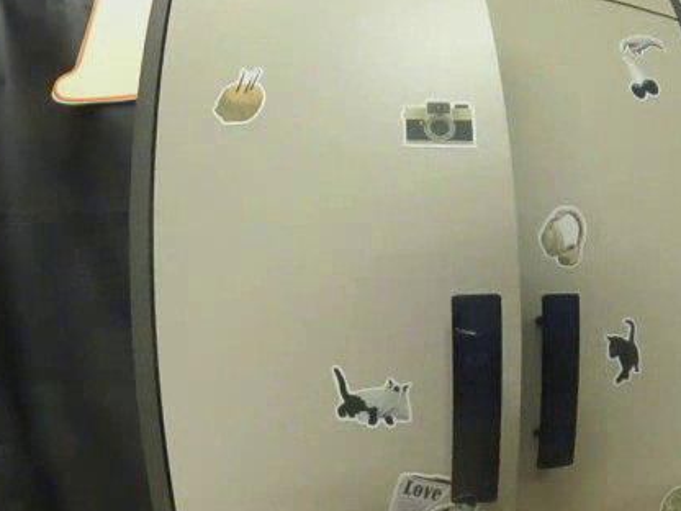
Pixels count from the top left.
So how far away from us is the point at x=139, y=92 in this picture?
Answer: 37.0 cm
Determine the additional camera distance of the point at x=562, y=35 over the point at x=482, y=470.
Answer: 7.4 cm
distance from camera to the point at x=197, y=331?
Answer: 35.0 cm
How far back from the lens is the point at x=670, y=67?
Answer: 40.5 cm
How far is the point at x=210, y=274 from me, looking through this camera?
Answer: 35.5 cm
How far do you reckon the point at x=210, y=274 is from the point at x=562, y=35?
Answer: 37.5 cm
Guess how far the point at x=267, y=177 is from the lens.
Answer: 36.5 cm
